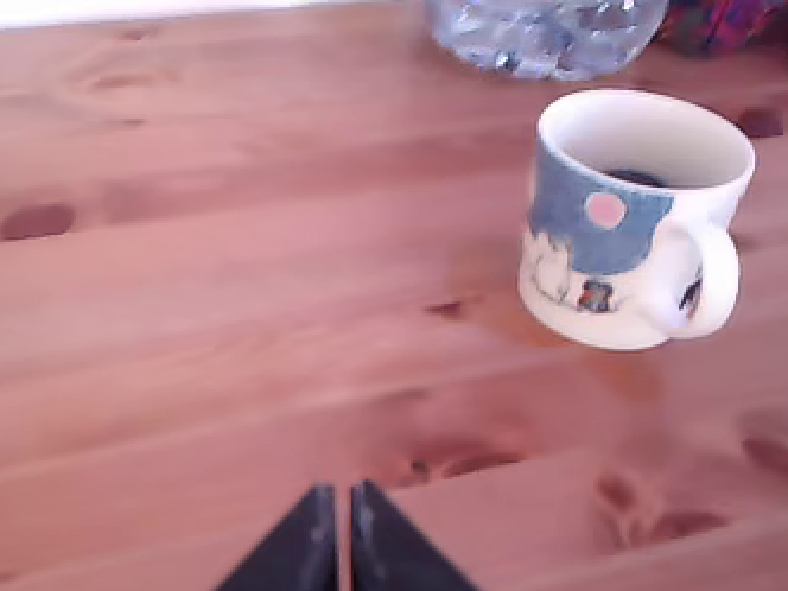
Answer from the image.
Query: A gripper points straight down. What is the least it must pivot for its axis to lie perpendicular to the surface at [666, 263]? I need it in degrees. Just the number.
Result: 87
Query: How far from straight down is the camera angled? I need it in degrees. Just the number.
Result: 53
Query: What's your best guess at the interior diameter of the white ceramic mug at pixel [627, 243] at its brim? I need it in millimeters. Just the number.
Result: 76
